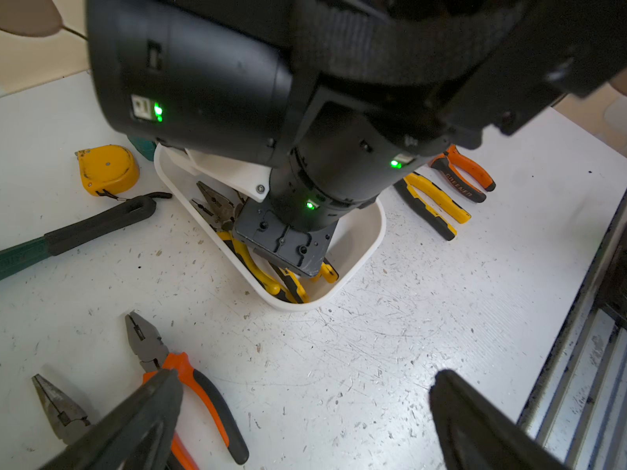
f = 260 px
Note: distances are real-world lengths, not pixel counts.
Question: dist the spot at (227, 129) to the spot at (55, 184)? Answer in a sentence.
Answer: The spot at (227, 129) and the spot at (55, 184) are 35.4 centimeters apart.

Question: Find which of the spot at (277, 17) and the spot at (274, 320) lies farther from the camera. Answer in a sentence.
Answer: For the spot at (277, 17) versus the spot at (274, 320), the deeper object is the spot at (274, 320).

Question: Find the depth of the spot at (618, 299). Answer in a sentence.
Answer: Seen from the camera, the spot at (618, 299) lies at a depth of 34.7 centimeters.

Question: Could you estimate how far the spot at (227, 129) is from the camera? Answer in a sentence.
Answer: The spot at (227, 129) is at a depth of 9.1 centimeters.

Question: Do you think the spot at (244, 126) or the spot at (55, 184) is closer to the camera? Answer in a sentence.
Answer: In the comparison between the spot at (244, 126) and the spot at (55, 184), the closer to the camera is the spot at (244, 126).

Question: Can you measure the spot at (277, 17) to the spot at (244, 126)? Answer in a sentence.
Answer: The distance from the spot at (277, 17) to the spot at (244, 126) is 3.1 centimeters.

